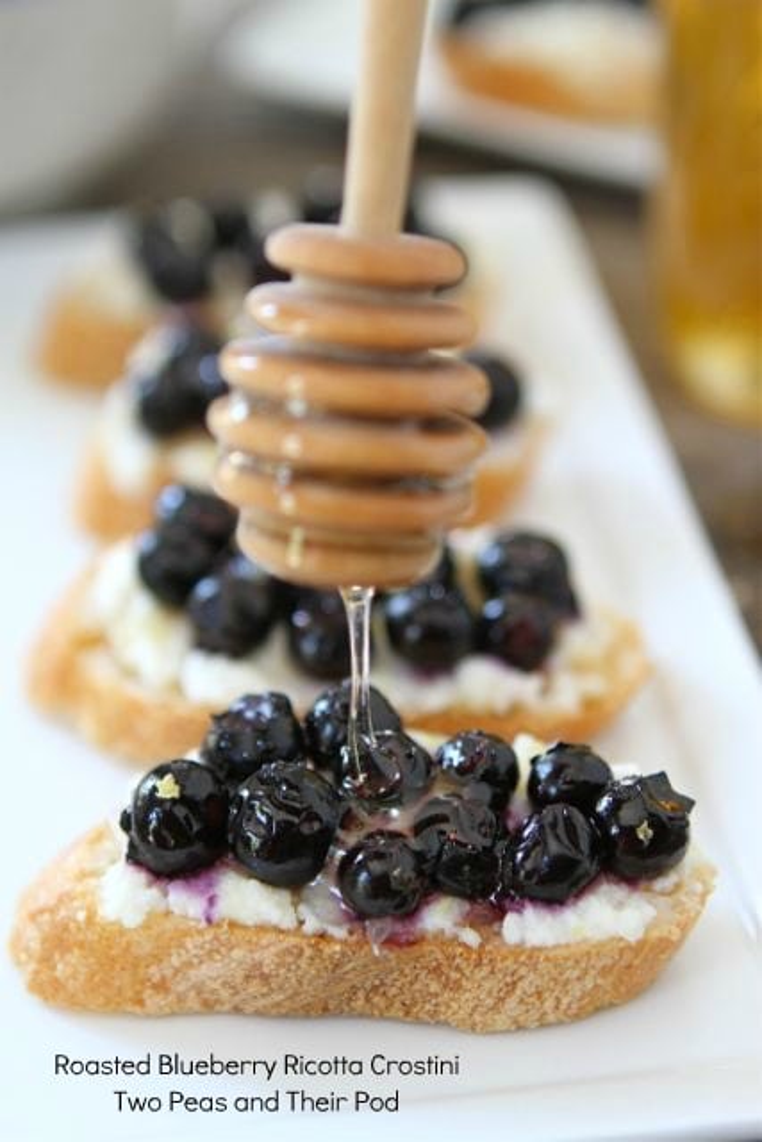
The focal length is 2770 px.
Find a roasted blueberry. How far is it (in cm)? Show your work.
Position in the image: (284, 823)
Endpoints: (273, 884), (293, 764)
Size in pixels = √((293 - 273)² + (884 - 764)²) = 122 px
Actual size ≈ 1.5 cm
Depth = focal length · actual size / size in pixels = 2770 · 1.5 / 122 = 34.1 cm
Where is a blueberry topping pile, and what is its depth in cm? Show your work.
Position in the image: (395, 812)
Endpoints: (132, 796), (684, 834)
Size in pixels = √((684 - 132)² + (834 - 796)²) = 553 px
Actual size ≈ 6.7 cm
Depth = focal length · actual size / size in pixels = 2770 · 6.7 / 553 = 33.6 cm
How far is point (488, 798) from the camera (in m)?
0.340
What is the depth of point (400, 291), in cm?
30.0
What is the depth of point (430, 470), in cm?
29.5
